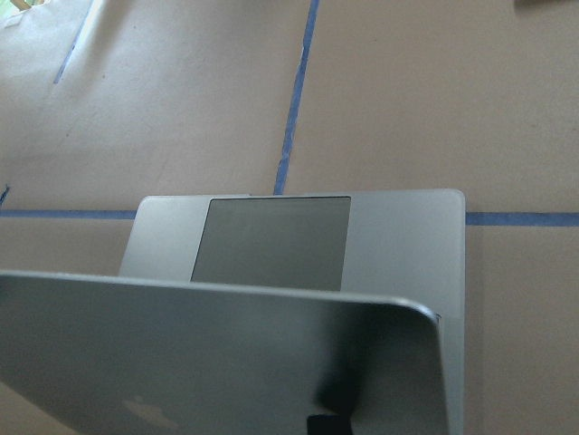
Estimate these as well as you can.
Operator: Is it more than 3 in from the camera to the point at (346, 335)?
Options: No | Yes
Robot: Yes
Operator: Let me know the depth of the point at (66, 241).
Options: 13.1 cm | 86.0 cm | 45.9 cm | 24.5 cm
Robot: 45.9 cm
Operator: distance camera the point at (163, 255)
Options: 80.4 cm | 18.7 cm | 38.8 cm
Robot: 38.8 cm
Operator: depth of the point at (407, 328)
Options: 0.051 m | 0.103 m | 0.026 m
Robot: 0.103 m
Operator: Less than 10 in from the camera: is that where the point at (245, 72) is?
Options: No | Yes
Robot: No
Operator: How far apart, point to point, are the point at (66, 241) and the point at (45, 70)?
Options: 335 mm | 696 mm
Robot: 335 mm
